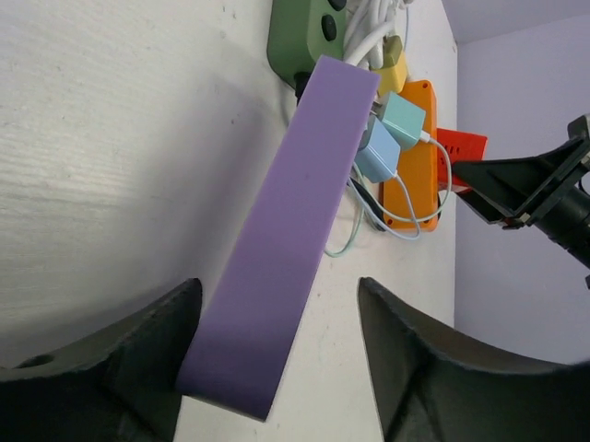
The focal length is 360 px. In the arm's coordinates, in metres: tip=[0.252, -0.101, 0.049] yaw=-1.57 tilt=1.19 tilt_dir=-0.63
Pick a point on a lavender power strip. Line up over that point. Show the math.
Lavender power strip: pixel (234, 363)
Going straight down, the gripper lands at: (200, 274)
Offset right in the image ≈ -0.042 m, after correcting for the viewing angle (in raw pixels, the point is right of the landing spot)
Offset up in the image ≈ -0.017 m
Image right, in the arm's axes = (cos(yaw), sin(yaw)) = (cos(-1.57), sin(-1.57)) = (0.001, -1.000)
Image up, in the arm's axes = (-sin(yaw), cos(yaw)) = (1.000, 0.001)
Move = offset right × image right + offset up × image up = -0.042 × (0.001, -1.000) + (-0.017) × (1.000, 0.001) = (-0.017, 0.042) m
Target = tip + move = (0.252, -0.101) + (-0.017, 0.042) = (0.235, -0.059) m
Distance to move = √((-0.017)² + 0.042²) = 0.045 m
Lined up already (within 0.02 m)? 0.045 ≥ 0.02, so no
